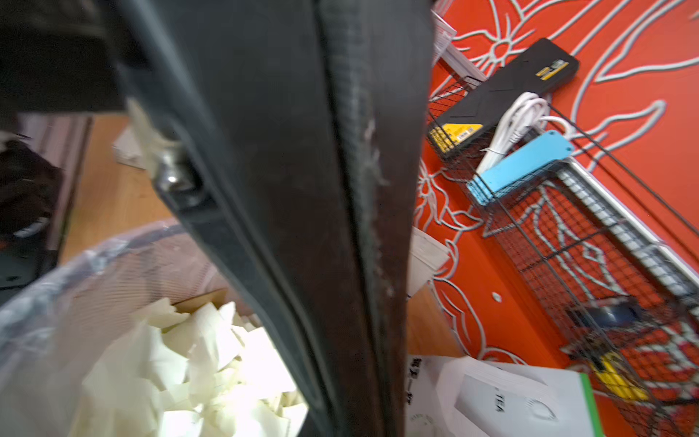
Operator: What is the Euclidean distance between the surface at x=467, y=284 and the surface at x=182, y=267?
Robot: 61.5 centimeters
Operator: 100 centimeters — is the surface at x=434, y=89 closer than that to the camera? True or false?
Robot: True
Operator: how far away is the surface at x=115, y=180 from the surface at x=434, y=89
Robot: 74.8 centimeters
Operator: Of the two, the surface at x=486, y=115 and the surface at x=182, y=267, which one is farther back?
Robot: The surface at x=486, y=115
